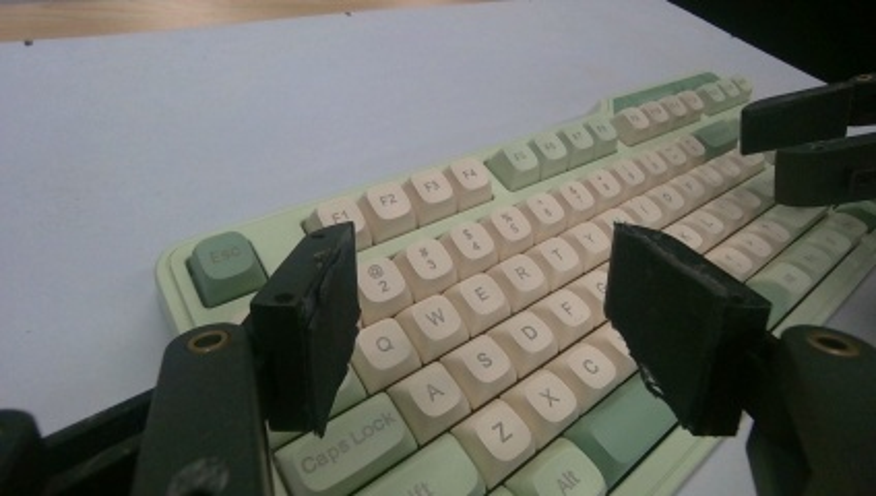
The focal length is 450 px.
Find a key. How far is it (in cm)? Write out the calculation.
Pixel: (426, 395)
Opposite edges: (414, 374), (447, 429)
Size in pixels = sqrt((447 - 414)**2 + (429 - 374)**2) = 64 px
Actual size ~ 1.7 cm
Distance = focal length * actual size / size in pixels = 450 * 1.7 / 64 = 12.0 cm
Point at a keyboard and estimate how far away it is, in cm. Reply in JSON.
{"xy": [494, 401], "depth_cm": 12.8}
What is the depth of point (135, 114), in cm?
22.6
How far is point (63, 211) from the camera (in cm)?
17.9
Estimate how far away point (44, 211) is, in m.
0.177
